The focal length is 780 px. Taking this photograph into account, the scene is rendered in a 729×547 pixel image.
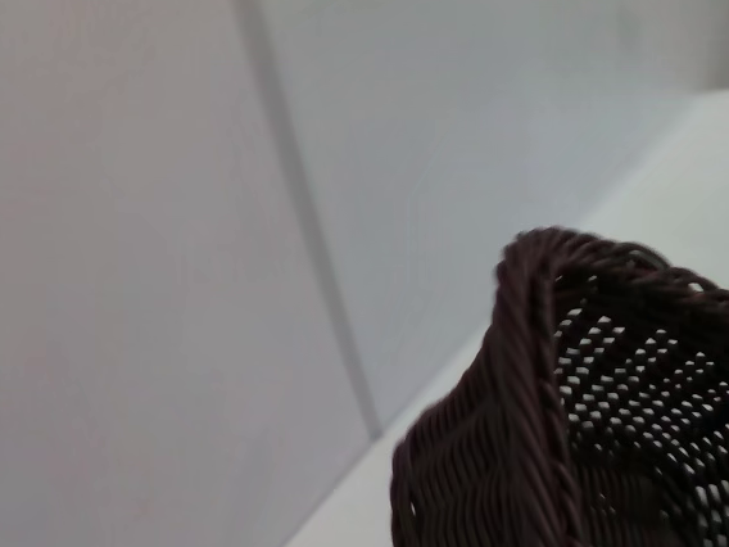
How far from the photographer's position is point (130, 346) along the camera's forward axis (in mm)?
411

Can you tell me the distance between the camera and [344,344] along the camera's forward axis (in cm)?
53.4

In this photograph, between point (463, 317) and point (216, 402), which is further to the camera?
point (463, 317)

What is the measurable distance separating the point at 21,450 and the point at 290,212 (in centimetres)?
19.0

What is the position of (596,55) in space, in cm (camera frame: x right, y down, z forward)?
(20.6, -19.4, 69.9)

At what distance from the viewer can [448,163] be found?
56.5 centimetres

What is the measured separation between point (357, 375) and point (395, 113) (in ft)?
0.607

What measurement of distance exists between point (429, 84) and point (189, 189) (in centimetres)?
19.9

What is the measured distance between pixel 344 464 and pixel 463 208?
209mm

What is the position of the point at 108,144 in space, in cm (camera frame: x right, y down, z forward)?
(-11.9, -6.0, 36.6)

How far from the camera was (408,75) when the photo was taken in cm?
50.8

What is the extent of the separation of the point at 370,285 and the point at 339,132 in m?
0.112

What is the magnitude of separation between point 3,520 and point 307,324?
7.97 inches

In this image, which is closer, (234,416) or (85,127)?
(85,127)

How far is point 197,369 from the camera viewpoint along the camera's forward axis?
1.467 ft

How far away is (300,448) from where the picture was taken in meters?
0.529

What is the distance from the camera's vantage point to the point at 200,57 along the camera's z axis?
0.390m

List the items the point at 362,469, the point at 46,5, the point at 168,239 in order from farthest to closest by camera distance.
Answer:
the point at 362,469
the point at 168,239
the point at 46,5

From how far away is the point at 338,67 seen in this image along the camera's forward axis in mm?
461

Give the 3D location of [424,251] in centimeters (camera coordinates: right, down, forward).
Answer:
(4.4, -1.6, 57.0)

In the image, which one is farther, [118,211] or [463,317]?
[463,317]

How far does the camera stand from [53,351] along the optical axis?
1.226 feet

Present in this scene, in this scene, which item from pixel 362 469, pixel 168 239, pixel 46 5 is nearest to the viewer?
pixel 46 5
